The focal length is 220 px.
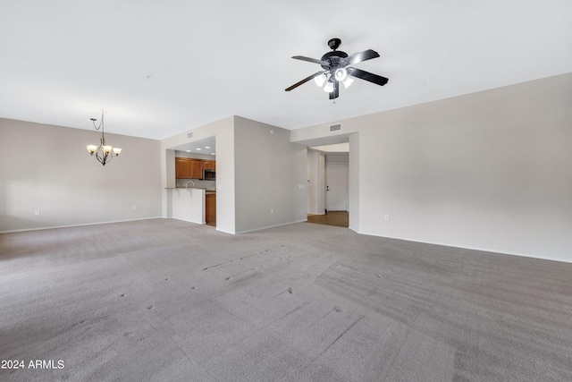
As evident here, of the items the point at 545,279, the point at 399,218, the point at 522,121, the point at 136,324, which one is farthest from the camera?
the point at 399,218

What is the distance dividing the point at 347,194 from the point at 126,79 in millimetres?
8469

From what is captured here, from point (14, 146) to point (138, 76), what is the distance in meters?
4.92

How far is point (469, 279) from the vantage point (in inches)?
108

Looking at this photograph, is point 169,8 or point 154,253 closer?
point 169,8

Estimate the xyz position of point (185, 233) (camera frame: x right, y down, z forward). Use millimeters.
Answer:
(-2408, 1006, 5344)

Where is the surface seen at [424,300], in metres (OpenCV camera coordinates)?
(1.40, 1.10, 2.25)

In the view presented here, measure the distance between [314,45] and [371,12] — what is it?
2.20 ft

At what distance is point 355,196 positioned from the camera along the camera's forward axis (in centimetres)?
549

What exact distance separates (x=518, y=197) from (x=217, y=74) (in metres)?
5.11

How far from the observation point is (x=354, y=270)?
299cm

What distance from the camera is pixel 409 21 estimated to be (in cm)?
221

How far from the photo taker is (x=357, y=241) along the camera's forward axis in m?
4.48

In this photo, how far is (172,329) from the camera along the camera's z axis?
1.79 m

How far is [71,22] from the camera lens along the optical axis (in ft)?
7.27

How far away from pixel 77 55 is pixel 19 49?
0.56 meters

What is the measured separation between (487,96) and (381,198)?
2494mm

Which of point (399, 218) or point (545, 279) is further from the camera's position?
point (399, 218)

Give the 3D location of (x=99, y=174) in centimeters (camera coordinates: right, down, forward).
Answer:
(-553, -48, 662)

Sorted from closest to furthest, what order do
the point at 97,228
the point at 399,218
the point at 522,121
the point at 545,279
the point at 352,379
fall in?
the point at 352,379, the point at 545,279, the point at 522,121, the point at 399,218, the point at 97,228

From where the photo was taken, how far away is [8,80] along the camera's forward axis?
338 cm

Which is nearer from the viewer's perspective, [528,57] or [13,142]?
[528,57]

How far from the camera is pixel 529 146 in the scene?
3.53m
